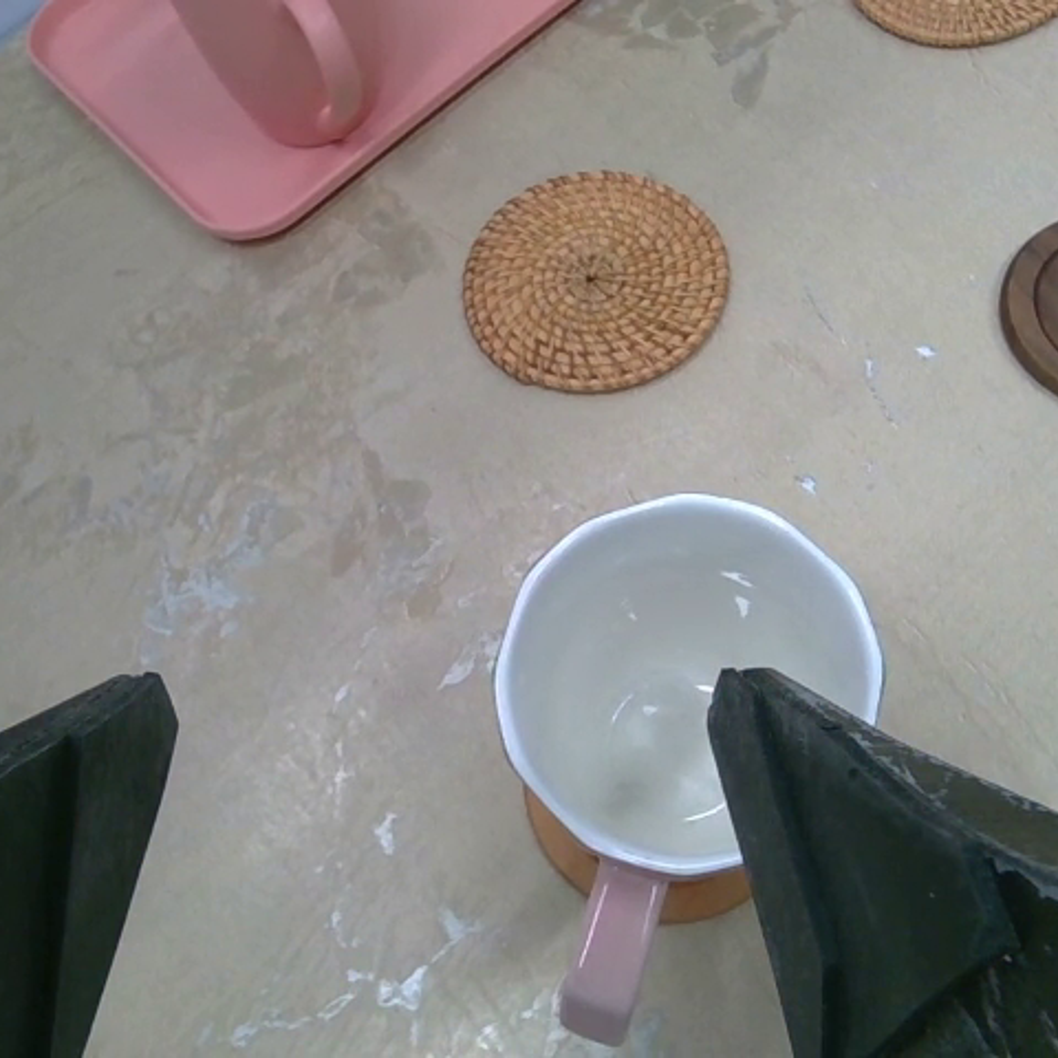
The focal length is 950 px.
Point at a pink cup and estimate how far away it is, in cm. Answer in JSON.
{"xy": [684, 589], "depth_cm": 23.1}
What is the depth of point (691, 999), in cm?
28.5
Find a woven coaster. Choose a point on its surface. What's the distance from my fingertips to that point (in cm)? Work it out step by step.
Where the fingertips would meet: pixel (444, 699), depth ≈ 14.8 cm
Woven coaster: pixel (594, 281), depth ≈ 38.3 cm
Forward = object depth - fingertip depth = 38.3 - 14.8 = 23.5 cm
Right of the fingertips ≈ 4.8 cm
Down from the fingertips ≈ -12.9 cm
Total distance = sqrt(forward^2 + right^2 + down^2) = sqrt(23.5^2 + 4.8^2 + (-12.9)^2) = 27.2 cm
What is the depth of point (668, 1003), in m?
0.286
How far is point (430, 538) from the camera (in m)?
0.356
